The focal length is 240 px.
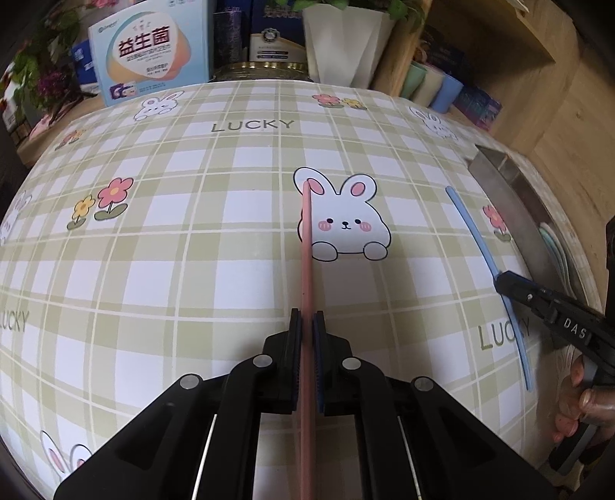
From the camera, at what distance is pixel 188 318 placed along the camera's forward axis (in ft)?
0.40

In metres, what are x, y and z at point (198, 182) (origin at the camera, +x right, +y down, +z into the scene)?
(-0.089, -0.061, 0.176)

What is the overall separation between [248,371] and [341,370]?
30 mm

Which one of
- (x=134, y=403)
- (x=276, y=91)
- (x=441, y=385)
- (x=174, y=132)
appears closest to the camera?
(x=134, y=403)

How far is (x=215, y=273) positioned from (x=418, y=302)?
135mm

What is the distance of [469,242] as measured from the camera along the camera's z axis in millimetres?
184

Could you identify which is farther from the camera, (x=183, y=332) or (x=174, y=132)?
(x=174, y=132)

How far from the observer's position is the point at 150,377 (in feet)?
0.33

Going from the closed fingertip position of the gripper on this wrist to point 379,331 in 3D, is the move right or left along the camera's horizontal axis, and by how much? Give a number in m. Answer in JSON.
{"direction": "right", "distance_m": 0.045}

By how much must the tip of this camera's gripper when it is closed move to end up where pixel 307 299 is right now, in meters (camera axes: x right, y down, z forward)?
(0.001, -0.010, 0.006)

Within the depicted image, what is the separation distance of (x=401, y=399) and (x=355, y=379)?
0.02 meters

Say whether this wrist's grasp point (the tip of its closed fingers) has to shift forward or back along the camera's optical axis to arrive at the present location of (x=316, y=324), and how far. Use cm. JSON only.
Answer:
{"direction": "back", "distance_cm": 2.5}

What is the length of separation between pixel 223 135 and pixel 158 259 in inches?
5.87

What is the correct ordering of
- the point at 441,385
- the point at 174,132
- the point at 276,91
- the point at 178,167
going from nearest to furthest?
the point at 441,385 → the point at 178,167 → the point at 174,132 → the point at 276,91

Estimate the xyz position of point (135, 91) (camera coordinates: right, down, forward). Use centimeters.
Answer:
(-36.8, -35.5, 31.3)

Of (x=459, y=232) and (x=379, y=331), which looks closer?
(x=379, y=331)

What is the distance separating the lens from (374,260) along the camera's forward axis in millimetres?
159

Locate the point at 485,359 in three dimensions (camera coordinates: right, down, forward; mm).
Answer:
(137, 79, 128)

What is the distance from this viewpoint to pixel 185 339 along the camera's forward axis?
4.55 inches

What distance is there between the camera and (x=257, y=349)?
4.73 inches

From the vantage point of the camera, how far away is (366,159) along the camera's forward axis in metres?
0.22

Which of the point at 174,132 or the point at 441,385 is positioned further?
the point at 174,132

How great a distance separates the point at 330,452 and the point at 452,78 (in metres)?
0.71

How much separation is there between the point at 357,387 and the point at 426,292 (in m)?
0.11

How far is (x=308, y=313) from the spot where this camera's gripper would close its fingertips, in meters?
0.003

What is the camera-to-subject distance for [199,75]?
33.8cm

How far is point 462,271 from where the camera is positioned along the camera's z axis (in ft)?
0.55
